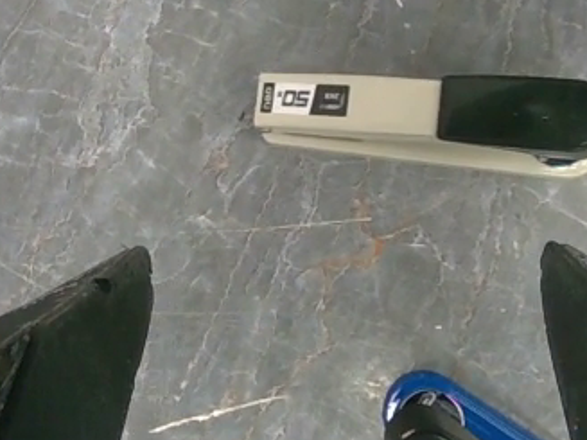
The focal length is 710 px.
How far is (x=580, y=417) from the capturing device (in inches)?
4.82

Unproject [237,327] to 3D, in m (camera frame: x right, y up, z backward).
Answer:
(-0.025, -0.050, -0.335)

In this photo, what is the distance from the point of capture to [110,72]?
351 millimetres

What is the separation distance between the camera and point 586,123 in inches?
9.58

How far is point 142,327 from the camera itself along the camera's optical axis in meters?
0.150

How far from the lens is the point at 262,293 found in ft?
1.090

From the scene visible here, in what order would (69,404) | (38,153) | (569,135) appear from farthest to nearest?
(38,153) → (569,135) → (69,404)

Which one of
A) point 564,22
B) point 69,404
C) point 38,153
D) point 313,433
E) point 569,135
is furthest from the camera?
point 38,153

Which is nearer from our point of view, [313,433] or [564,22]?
[564,22]

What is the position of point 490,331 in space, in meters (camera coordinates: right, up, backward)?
(0.088, -0.049, -0.309)

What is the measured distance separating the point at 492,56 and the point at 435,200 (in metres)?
0.071

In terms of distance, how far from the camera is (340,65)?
32.6 cm

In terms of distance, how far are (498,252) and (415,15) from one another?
4.53 inches

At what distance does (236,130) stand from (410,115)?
0.321ft

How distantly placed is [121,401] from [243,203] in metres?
0.203

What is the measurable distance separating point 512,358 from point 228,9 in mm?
209

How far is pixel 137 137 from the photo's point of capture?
0.347 metres

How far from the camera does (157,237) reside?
34.4 centimetres

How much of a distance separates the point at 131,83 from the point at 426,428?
8.31 inches

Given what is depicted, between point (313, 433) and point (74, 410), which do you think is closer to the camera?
point (74, 410)

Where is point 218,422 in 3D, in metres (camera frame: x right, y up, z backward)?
(-0.034, -0.093, -0.337)

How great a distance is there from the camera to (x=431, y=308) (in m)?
0.315

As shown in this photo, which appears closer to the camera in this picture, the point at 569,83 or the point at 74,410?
the point at 74,410
